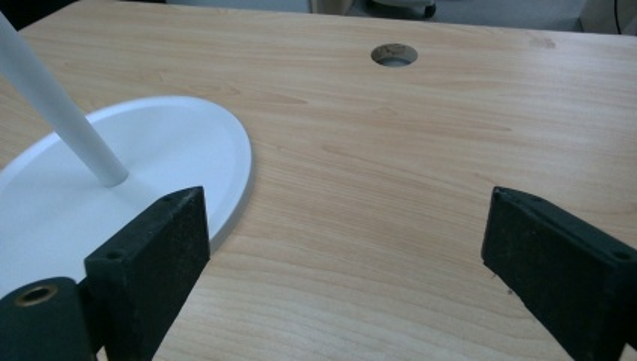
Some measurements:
Please report the distance between the lens and the spot at pixel [520, 306].
Answer: Estimated at 17.6 centimetres.
Please report the distance between the lens and the spot at pixel [562, 221].
Answer: Estimated at 7.3 centimetres.
Please report the distance between the lens and the spot at pixel [355, 163].
Answer: Estimated at 25.2 centimetres.
Please report the distance between the lens and the spot at pixel [594, 133].
Answer: Estimated at 25.1 centimetres.
Please report the distance between the lens and the spot at pixel [158, 220].
Answer: Estimated at 7.3 centimetres.
Please report the distance between the lens and the spot at pixel [490, 63].
Answer: Estimated at 32.4 centimetres.
What distance is the spot at pixel [203, 301] from the camera at?
Answer: Close to 19.2 centimetres.
Estimate the distance that separates the spot at pixel [594, 133] and the spot at pixel [520, 306].
Answer: About 16.6 centimetres.
